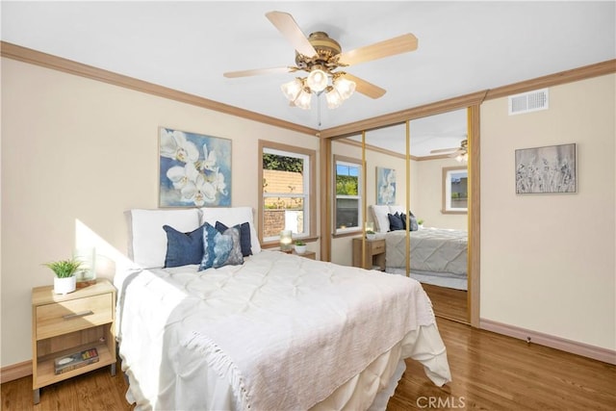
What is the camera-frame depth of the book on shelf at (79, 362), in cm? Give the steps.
Edges: (53, 367), (98, 353)
Real size across the line of sight ~ 33.5 cm
Size in the image = sqrt((98 - 53)**2 + (367 - 353)**2) = 47 px
Focal length ~ 280 px
Distance = focal length * real size / size in the image = 280 * 33.5 / 47 = 199.6 cm
